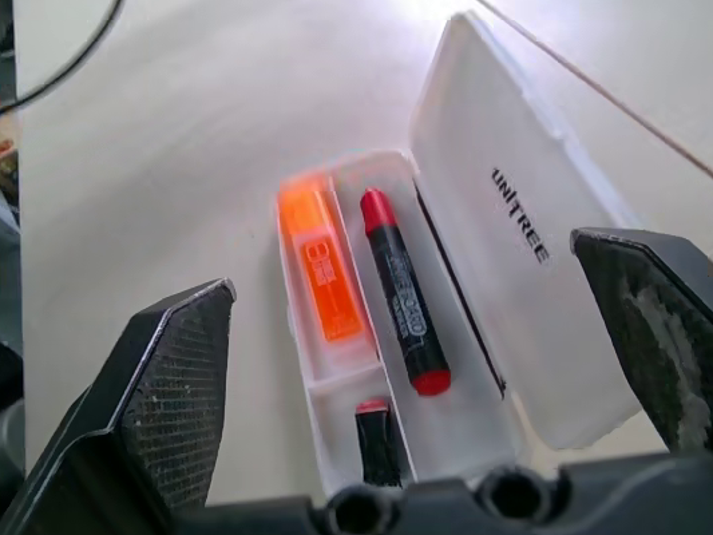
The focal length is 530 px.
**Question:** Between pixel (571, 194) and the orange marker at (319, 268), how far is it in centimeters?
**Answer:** 14 cm.

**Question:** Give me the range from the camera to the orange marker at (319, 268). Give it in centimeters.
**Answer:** 28 cm.

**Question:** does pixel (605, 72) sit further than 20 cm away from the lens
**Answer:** Yes.

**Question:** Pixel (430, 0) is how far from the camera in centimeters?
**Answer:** 42 cm.

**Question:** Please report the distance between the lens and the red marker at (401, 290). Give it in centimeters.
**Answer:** 25 cm.

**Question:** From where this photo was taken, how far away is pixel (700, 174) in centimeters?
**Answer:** 29 cm.

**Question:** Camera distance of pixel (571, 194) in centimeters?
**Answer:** 18 cm.

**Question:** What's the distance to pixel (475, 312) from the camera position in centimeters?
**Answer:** 24 cm.

